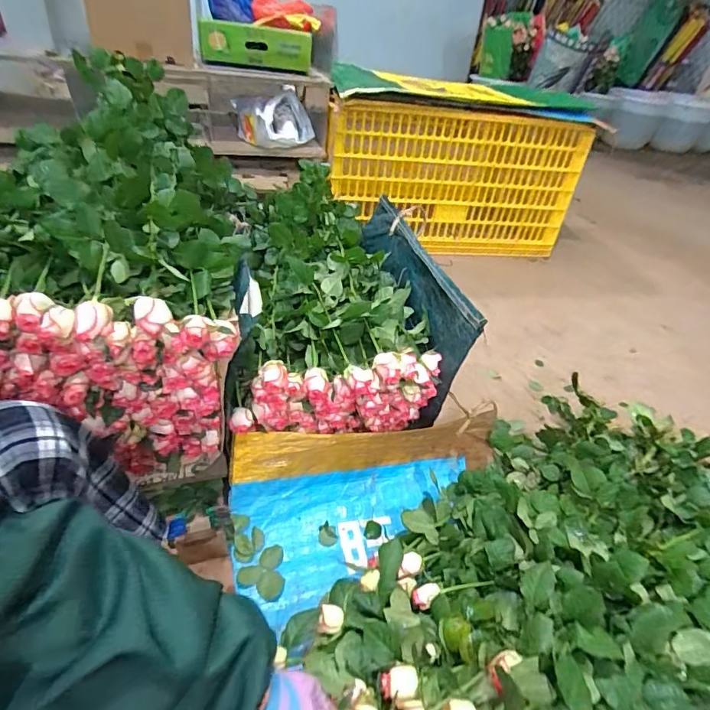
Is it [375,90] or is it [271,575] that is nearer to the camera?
[271,575]

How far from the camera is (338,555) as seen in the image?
2.674 ft

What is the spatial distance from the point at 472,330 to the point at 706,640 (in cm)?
54.6

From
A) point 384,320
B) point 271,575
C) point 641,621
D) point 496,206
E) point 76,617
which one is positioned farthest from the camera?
point 496,206

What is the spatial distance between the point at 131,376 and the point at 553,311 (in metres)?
1.384

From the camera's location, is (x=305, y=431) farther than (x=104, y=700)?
Yes

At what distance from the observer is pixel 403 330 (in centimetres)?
91.1

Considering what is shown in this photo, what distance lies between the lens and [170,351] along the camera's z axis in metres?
0.638

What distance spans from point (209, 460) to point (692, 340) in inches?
66.87

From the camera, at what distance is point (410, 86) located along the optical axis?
1.665 meters

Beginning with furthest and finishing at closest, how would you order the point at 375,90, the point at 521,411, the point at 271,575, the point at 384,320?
the point at 375,90 → the point at 521,411 → the point at 384,320 → the point at 271,575

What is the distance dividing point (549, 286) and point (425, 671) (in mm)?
1709

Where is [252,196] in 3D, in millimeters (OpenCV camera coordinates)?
(-280, -432, 1223)

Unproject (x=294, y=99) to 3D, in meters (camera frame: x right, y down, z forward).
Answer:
(-0.211, -0.896, 1.580)

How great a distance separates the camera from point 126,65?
3.147 ft

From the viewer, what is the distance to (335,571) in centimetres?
78.7

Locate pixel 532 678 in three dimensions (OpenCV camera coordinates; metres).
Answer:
(0.213, 0.390, 0.542)

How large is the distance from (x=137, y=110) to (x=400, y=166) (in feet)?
3.464

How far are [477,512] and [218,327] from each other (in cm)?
58.2

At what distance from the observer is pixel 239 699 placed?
34.7cm

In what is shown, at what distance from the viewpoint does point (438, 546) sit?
0.807m

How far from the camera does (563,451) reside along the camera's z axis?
96.1cm

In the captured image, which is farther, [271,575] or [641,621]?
[271,575]
